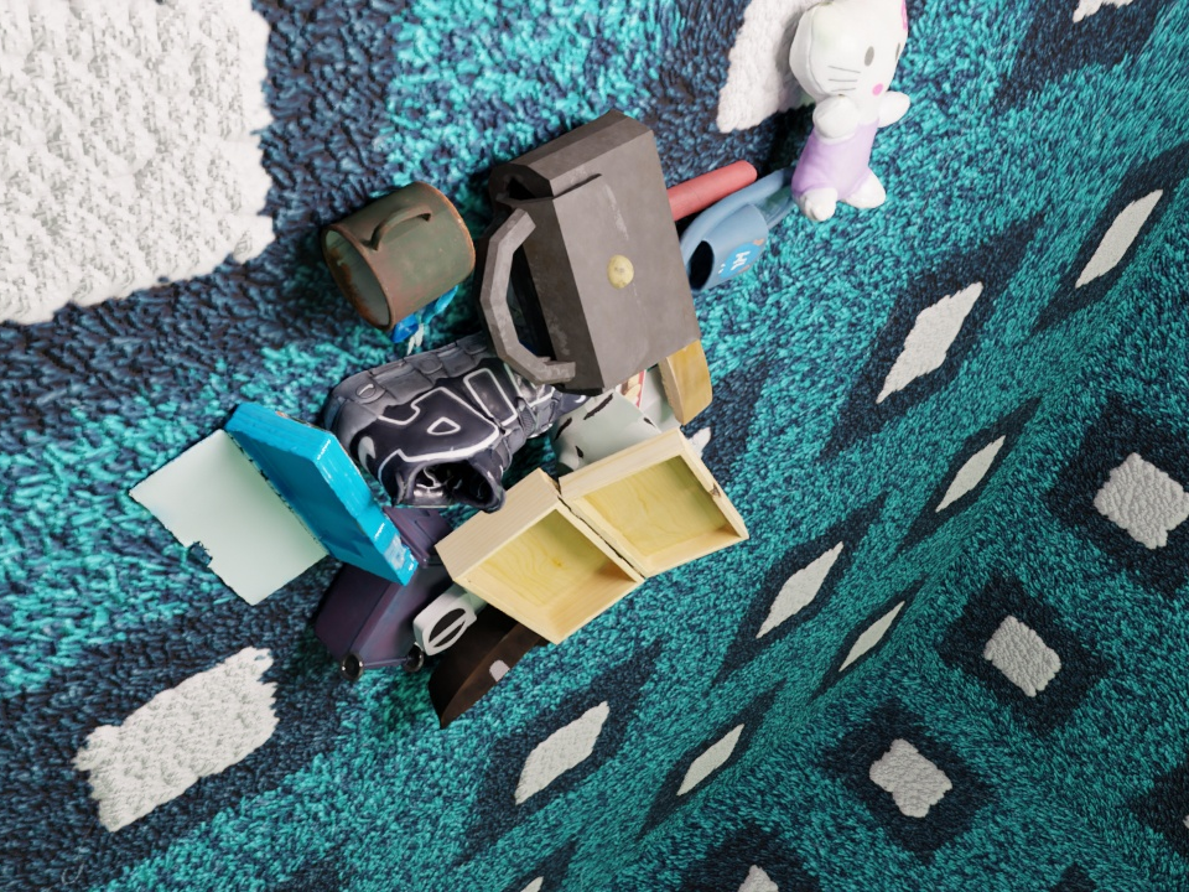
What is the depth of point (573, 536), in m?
1.092
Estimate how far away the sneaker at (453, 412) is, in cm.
96.6
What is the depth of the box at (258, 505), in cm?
96.0
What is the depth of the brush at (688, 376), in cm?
128.6
